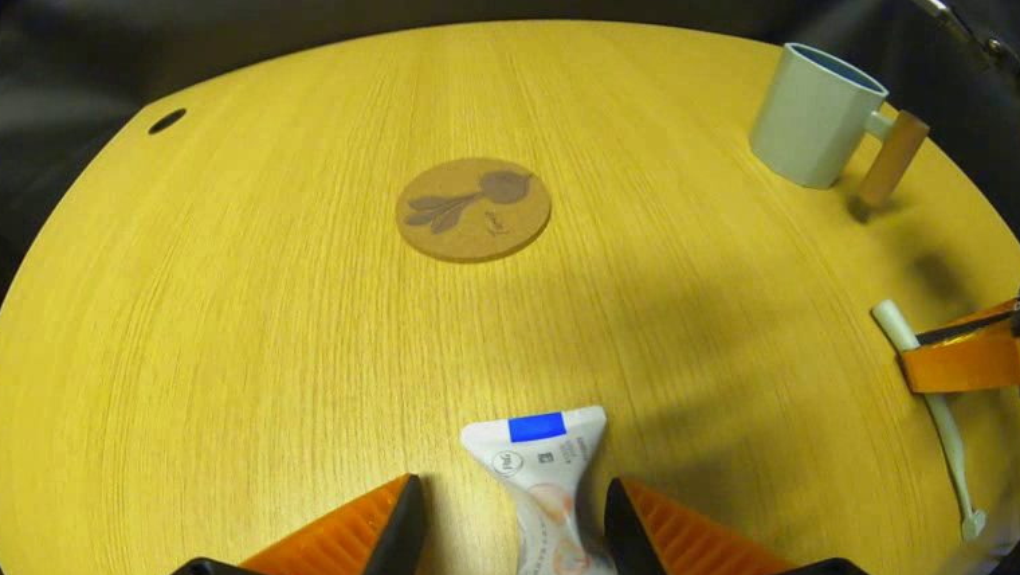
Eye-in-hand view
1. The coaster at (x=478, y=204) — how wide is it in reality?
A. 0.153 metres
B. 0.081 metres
B. 0.081 metres
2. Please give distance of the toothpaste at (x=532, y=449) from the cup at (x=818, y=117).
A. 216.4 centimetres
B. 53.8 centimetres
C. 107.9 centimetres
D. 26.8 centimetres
D. 26.8 centimetres
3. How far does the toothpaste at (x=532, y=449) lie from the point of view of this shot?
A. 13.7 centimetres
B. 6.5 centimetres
A. 13.7 centimetres
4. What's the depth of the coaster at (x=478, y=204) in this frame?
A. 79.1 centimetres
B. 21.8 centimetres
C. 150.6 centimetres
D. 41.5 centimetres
B. 21.8 centimetres
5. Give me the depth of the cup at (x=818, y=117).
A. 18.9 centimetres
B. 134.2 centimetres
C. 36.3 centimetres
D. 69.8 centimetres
A. 18.9 centimetres
